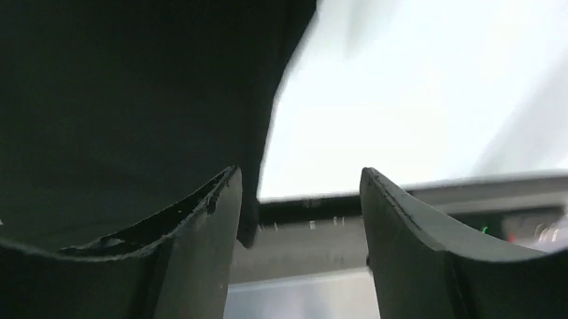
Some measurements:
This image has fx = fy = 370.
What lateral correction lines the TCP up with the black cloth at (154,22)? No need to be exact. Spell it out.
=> Left six centimetres
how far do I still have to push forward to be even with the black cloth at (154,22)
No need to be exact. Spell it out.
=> Six centimetres
